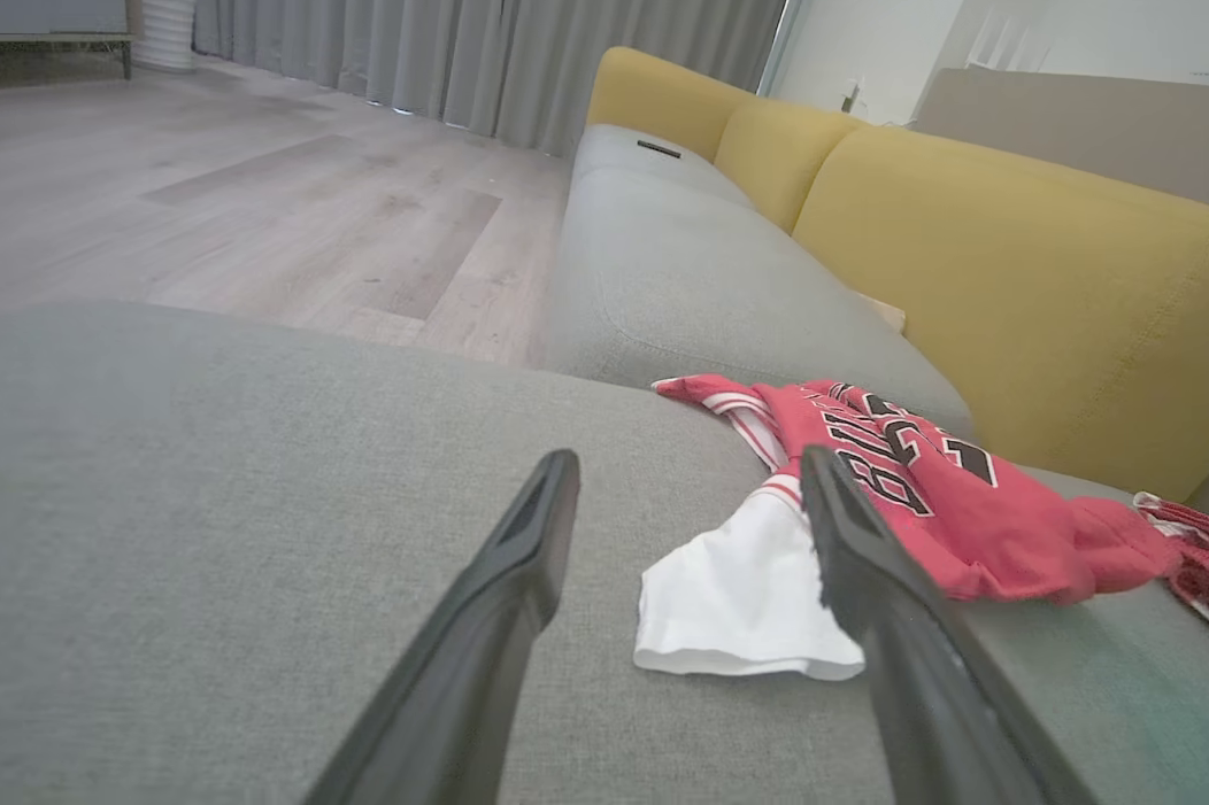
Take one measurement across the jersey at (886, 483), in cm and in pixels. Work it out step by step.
Real span ~ 33.4 cm
Edges: (656, 382), (1126, 590)
Span in pixels = sqrt((1126 - 656)**2 + (590 - 382)**2) = 514 px
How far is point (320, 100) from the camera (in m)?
2.742
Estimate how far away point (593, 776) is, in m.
0.182
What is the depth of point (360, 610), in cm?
20.4
